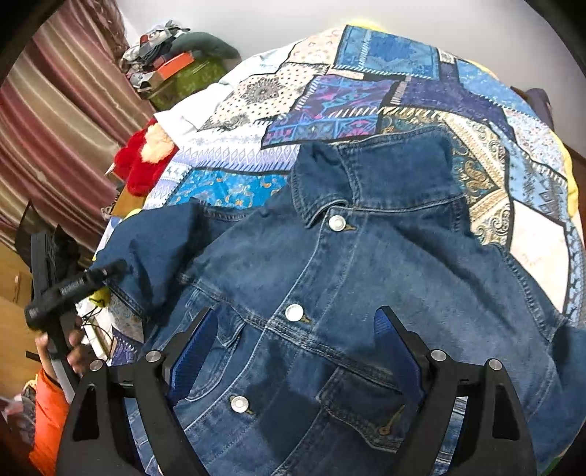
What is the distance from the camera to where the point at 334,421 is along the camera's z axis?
0.133m

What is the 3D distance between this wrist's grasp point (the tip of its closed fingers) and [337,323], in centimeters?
6.4

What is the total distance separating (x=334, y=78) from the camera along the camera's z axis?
390mm

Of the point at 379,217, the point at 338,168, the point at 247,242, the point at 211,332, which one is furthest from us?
the point at 247,242

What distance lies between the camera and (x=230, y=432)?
0.140 m

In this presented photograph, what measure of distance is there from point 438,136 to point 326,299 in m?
0.181

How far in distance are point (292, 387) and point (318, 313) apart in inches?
2.69

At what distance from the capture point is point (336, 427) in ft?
0.427

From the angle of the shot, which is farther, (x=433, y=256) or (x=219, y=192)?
(x=219, y=192)

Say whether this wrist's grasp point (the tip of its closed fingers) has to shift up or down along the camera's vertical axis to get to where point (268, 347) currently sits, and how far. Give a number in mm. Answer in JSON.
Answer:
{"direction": "down", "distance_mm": 52}

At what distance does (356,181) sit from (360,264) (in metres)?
0.086

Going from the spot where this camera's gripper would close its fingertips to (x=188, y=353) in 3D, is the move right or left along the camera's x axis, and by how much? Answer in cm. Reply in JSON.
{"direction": "left", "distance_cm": 4.4}

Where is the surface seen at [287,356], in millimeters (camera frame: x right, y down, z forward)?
(-7, 92, 175)

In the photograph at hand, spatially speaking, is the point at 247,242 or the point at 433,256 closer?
the point at 433,256

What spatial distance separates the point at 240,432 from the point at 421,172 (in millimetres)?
275

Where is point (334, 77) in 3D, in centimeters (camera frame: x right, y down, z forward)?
(8.7, -37.8, 39.0)

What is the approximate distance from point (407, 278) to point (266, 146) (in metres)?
0.294

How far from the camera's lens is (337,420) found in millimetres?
133

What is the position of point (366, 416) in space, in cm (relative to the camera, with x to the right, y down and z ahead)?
(5.3, 12.5, 12.6)

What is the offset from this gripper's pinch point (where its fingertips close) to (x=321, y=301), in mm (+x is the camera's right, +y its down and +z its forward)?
(22, 11, 64)

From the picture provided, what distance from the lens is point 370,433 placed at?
11.6cm

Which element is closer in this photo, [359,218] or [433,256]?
[433,256]

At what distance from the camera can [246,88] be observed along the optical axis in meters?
0.447

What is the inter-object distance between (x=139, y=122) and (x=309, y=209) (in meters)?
1.732

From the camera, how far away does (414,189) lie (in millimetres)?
173

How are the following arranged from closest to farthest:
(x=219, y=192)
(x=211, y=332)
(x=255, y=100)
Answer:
(x=211, y=332) → (x=219, y=192) → (x=255, y=100)

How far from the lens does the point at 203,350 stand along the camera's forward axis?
0.092 meters
